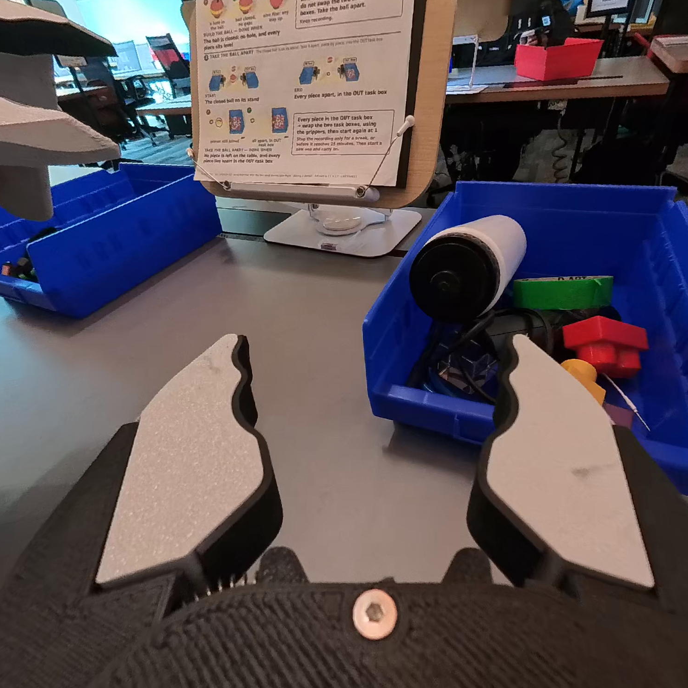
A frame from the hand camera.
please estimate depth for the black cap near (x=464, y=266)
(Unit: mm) 257 millimetres
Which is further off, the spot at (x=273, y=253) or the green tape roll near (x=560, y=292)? the spot at (x=273, y=253)
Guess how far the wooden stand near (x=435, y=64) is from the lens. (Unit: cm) 38.9 centimetres
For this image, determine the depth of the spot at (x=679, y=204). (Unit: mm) 310 millimetres
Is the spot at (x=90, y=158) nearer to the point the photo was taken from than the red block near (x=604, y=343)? yes
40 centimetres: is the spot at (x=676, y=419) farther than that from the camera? no
